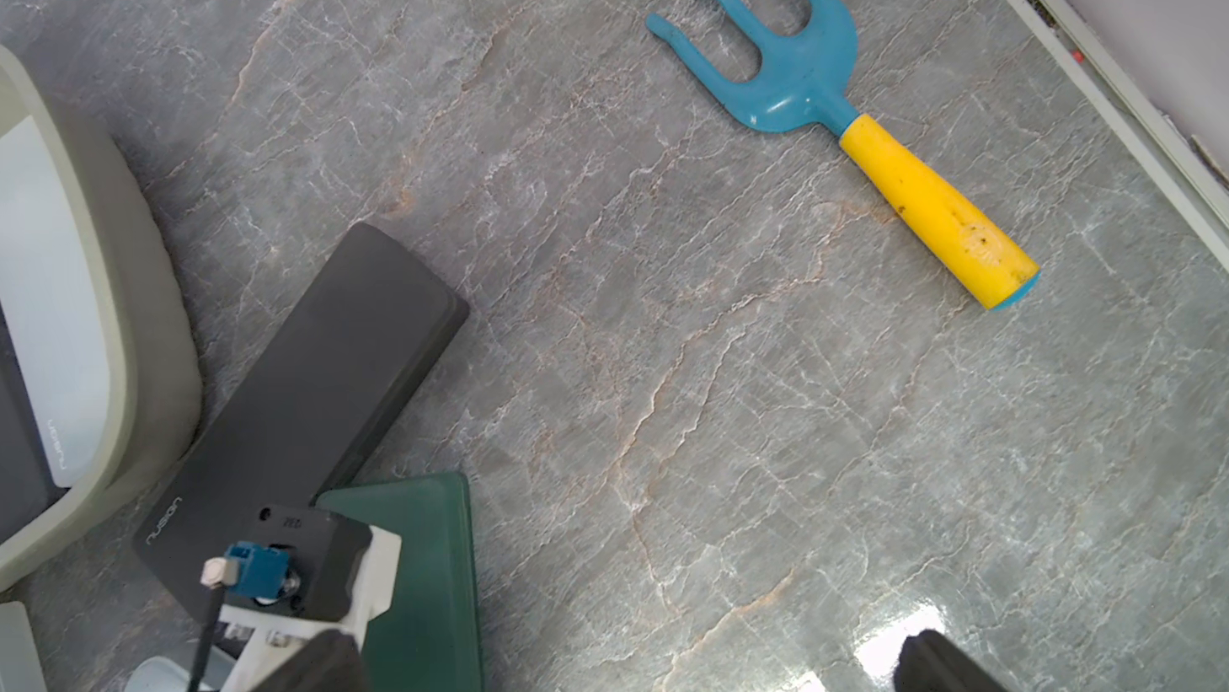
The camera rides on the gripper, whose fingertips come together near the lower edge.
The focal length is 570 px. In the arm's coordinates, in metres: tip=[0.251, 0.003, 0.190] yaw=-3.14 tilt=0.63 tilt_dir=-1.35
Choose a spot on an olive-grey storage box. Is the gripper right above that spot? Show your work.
Olive-grey storage box: pixel (143, 222)
Where the gripper would land: (682, 518)
Error right in the picture ≈ -0.293 m
Error up in the picture ≈ 0.142 m
Picture right, in the arm's axes = (cos(yaw), sin(yaw)) = (cos(-3.14), sin(-3.14)) = (-1.000, -0.002)
Picture up, in the arm's axes = (-sin(yaw), cos(yaw)) = (0.002, -1.000)
Move = error right · picture right + error up · picture up = -0.293 · (-1.000, -0.002) + 0.142 · (0.002, -1.000) = (0.293, -0.141) m
New position = tip + move = (0.251, 0.003) + (0.293, -0.141) = (0.544, -0.138) m
Length of the move = √(0.293² + (-0.141)²) = 0.325 m
Lined up (within 0.02 m)? 0.325 ≥ 0.02, so no
